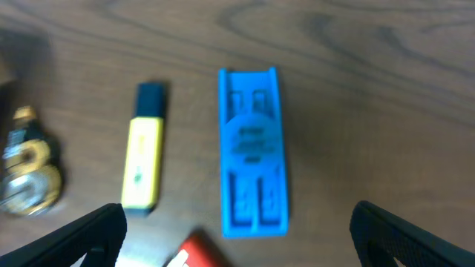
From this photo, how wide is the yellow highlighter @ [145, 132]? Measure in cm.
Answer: 2.8
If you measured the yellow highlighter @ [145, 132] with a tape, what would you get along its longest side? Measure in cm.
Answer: 11.6
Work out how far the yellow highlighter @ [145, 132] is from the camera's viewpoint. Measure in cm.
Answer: 21.4
